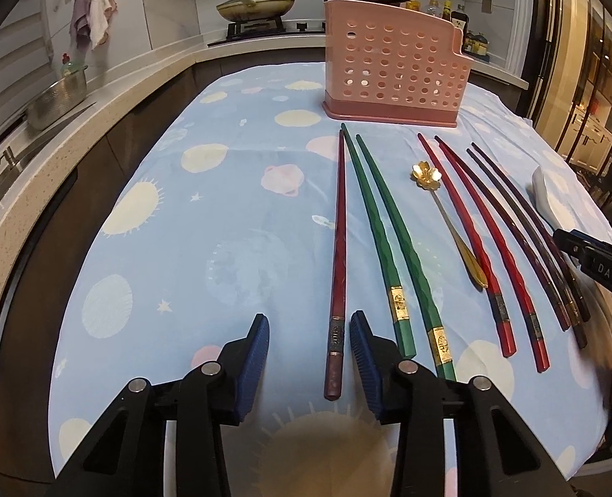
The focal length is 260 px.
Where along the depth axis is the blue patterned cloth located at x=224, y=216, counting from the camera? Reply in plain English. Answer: It's roughly 0.173 m from the lens.
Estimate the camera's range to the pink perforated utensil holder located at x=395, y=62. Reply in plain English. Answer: I'd say 0.211 m.
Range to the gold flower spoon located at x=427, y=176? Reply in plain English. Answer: About 0.190 m from the camera.
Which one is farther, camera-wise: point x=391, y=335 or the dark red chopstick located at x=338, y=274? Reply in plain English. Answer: The dark red chopstick located at x=338, y=274 is deeper.
